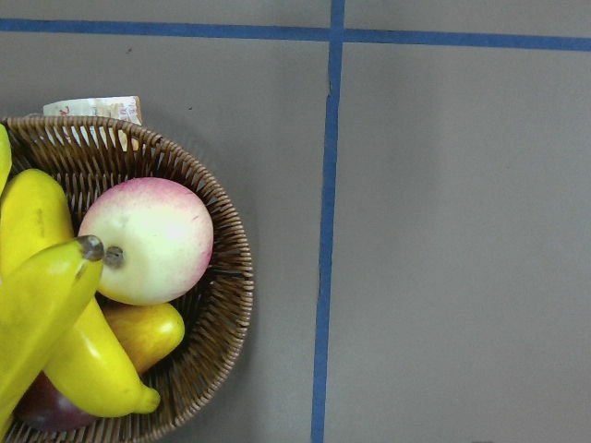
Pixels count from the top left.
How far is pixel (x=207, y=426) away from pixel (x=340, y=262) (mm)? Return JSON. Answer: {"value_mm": 166}
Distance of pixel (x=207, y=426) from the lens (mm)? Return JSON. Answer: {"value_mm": 335}
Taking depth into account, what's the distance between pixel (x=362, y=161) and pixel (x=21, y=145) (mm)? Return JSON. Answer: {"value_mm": 245}
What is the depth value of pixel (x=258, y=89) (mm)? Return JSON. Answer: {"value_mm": 327}
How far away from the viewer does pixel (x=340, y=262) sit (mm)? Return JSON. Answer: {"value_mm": 330}
